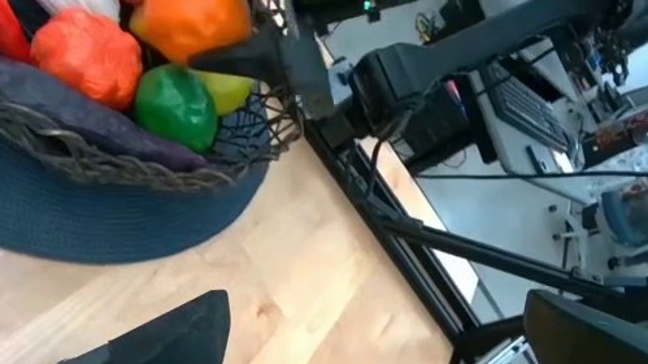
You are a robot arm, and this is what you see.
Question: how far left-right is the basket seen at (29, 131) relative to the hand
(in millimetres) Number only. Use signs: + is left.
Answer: 184

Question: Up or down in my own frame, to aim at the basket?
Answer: up

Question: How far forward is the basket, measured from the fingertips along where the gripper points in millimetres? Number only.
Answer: 143

